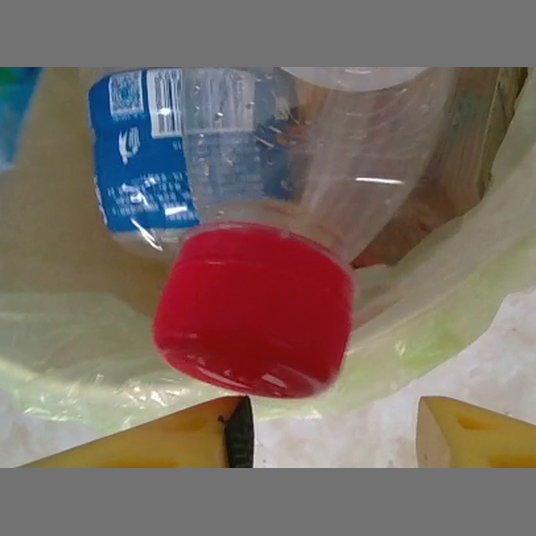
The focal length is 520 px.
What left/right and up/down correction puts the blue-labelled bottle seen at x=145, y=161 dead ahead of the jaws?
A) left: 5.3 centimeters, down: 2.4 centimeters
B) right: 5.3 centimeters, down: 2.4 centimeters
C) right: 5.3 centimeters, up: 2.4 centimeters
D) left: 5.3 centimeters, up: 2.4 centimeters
D)
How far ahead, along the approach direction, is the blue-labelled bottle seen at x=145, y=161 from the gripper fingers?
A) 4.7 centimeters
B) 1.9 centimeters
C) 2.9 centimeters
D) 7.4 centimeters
D)
